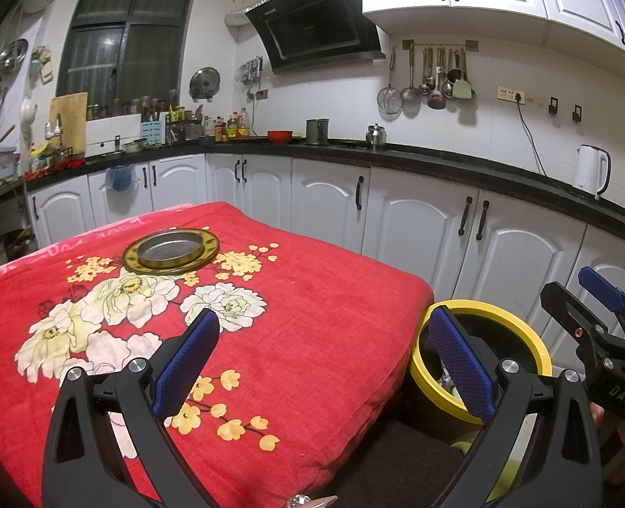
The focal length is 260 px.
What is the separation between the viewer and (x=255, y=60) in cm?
172.8

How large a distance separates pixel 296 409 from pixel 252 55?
2.501 metres

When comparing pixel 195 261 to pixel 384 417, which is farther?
pixel 195 261

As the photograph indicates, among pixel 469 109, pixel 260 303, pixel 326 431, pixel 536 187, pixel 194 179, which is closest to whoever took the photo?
pixel 326 431

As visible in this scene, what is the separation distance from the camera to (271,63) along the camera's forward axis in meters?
1.537

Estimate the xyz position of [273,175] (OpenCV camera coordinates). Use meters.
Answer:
(-0.193, -0.383, 1.215)

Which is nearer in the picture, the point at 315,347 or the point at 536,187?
the point at 315,347

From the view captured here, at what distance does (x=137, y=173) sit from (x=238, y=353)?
1.510 meters

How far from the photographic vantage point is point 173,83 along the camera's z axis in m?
1.610

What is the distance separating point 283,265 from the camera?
0.435 m

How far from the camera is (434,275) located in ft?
2.756

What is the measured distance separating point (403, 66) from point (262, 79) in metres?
1.231

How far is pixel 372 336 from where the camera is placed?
0.957 feet

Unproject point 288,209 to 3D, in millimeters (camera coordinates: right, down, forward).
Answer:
(-112, -211, 1207)

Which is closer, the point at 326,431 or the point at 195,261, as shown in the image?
the point at 326,431

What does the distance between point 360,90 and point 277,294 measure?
1442 millimetres

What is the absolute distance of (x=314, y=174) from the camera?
104.9cm

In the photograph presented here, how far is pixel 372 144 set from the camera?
1.248 m

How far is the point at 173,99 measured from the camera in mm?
1659

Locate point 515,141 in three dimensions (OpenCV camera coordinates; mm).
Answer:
(979, -532, 867)

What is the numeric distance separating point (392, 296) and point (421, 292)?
2.82 inches

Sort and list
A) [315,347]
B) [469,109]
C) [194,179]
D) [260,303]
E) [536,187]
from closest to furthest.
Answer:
[315,347] → [260,303] → [536,187] → [469,109] → [194,179]

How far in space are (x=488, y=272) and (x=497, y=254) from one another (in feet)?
0.232
